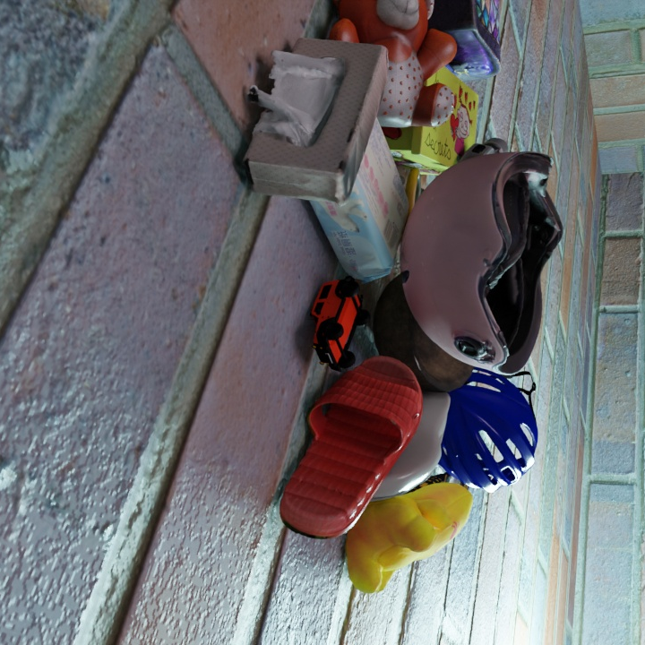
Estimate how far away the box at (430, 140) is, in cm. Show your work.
Edge pixels: (467, 85), (399, 161)
Actual size ≈ 13.3 cm
Size in the image = √((467 - 399)² + (161 - 85)²) = 102 px
Focal length ≈ 820 px
Distance from the camera = focal length · actual size / size in the image = 820 · 13.3 / 102 = 106.9 cm
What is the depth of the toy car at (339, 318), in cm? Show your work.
Edge pixels: (336, 279), (343, 371)
Actual size ≈ 9.4 cm
Size in the image = √((343 - 336)² + (371 - 279)²) = 92 px
Distance from the camera = focal length · actual size / size in the image = 820 · 9.4 / 92 = 83.8 cm
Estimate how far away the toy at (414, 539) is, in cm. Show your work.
Edge pixels: (347, 569), (467, 486)
Actual size ≈ 17.2 cm
Size in the image = √((467 - 347)² + (569 - 486)²) = 146 px
Distance from the camera = focal length · actual size / size in the image = 820 · 17.2 / 146 = 96.6 cm
